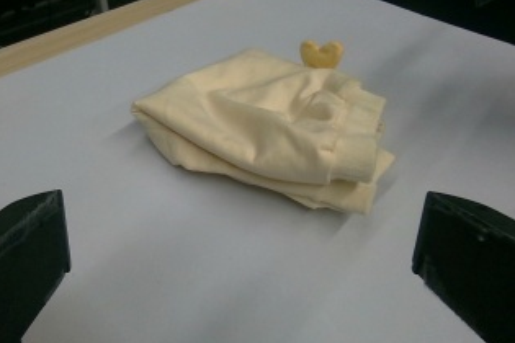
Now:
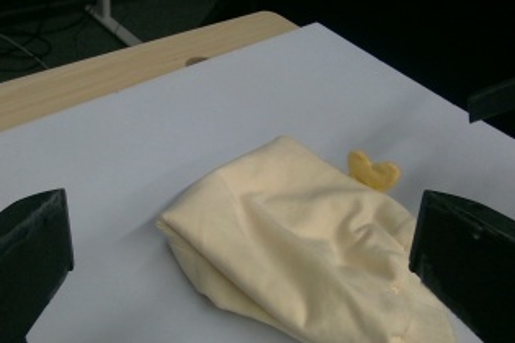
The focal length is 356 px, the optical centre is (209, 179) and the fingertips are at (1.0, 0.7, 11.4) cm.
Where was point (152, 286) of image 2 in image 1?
[134, 166]
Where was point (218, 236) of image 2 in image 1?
[180, 110]
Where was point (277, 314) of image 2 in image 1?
[231, 158]
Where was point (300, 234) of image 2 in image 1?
[254, 105]
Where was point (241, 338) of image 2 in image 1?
[211, 195]
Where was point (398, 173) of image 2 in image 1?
[340, 49]
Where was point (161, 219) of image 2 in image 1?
[135, 106]
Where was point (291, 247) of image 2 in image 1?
[244, 112]
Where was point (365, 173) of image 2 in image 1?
[314, 58]
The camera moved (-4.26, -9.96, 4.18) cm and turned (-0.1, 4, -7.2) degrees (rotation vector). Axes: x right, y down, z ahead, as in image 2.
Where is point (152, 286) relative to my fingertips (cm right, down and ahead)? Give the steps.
In image 1: (134, 166)
Lens distortion: small
Without the rotation = (134, 166) rotated by (0.1, -4, 7.2) degrees = (110, 154)
Shift in y = 154 − 286 = -132 px
Pixels from centre = 154 − 179 = -25 px
Depth = (focal length × move down − pixels from centre × move ahead) / shift = (356 × (-9.96) − (-25) × 4.18) / (-132) = (-3545.76 − (-104.5)) / (-132) = -3441.26 / (-132) = 26.1 cm
Right of the camera = (x − centre x) × depth / focal length = (152 − 209) × 26.1 / 356 = -4.2 cm
Down from the camera = (y − centre y) × depth / focal length = (286 − 179) × 26.1 / 356 = 7.8 cm
From the fingertips = (right, down, depth) − fingertips = (-4.2, 7.8, 26.1) − (1.0, 0.7, 11.4) = (-5.2, 7.1, 14.7) cm
If I closed now, would that point be between the fingertips? no
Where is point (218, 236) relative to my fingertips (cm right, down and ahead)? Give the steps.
In image 1: (180, 110)
Lens distortion: small
Without the rotation = (180, 110) rotated by (0.1, -4, 7.2) degrees = (164, 104)
Shift in y = 104 − 236 = -132 px
Pixels from centre = 104 − 179 = -75 px
Depth = (focal length × move down − pixels from centre × move ahead) / shift = (356 × (-9.96) − (-75) × 4.18) / (-132) = (-3545.76 − (-313.5)) / (-132) = -3232.26 / (-132) = 24.5 cm
Right of the camera = (x − centre x) × depth / focal length = (218 − 209) × 24.5 / 356 = 0.6 cm
Down from the camera = (y − centre y) × depth / focal length = (236 − 179) × 24.5 / 356 = 3.9 cm
From the fingertips = (right, down, depth) − fingertips = (0.6, 3.9, 24.5) − (1.0, 0.7, 11.4) = (-0.4, 3.2, 13.1) cm
If I closed now, would that point be between the fingertips? no
